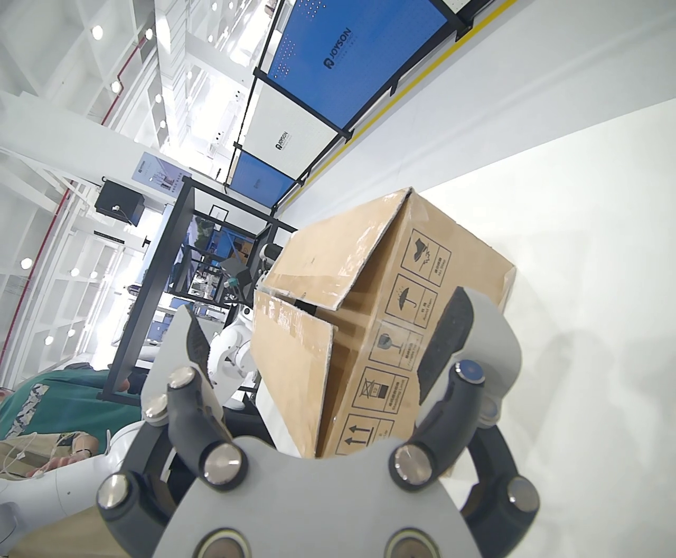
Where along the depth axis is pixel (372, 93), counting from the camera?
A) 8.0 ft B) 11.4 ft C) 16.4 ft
A)
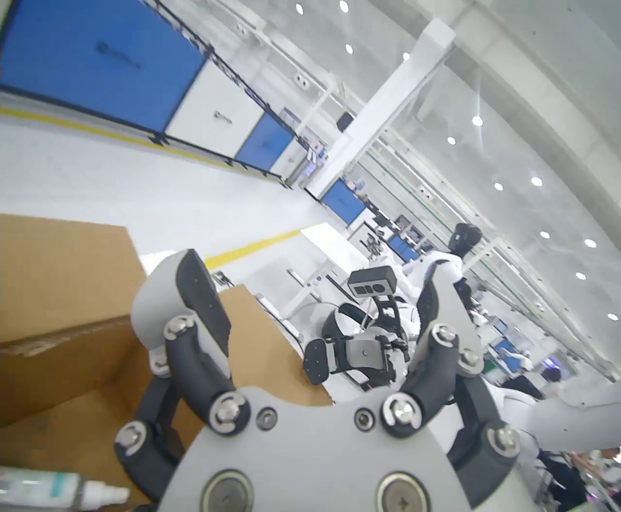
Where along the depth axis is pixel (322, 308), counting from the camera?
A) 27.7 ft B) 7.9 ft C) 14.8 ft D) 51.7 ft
B)
